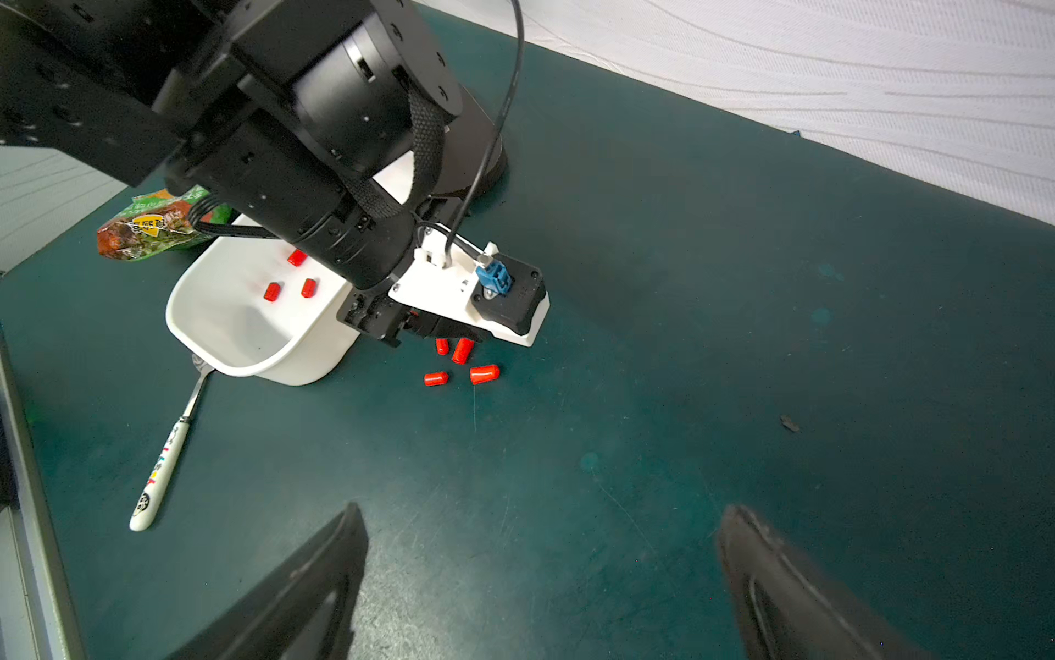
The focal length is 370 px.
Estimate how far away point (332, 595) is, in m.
0.082
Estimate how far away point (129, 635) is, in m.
0.278
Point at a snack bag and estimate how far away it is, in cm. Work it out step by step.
Location: (151, 227)
Opposite edges: (146, 195), (160, 251)
Size in the image = sqrt((160 - 146)^2 + (251 - 195)^2) = 58 px
Actual size ≈ 6.3 cm
Depth = focal length * actual size / size in the image = 370 * 6.3 / 58 = 40.2 cm
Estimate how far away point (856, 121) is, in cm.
37.2
